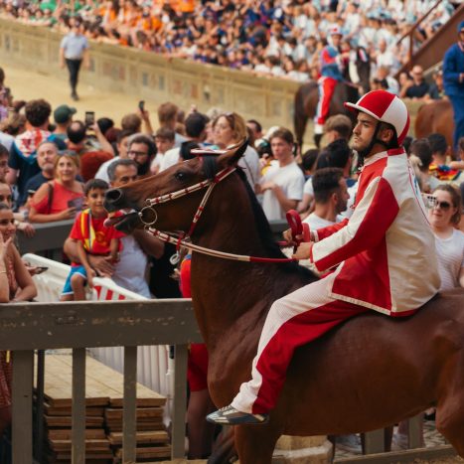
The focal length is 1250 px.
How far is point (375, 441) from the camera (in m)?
8.44
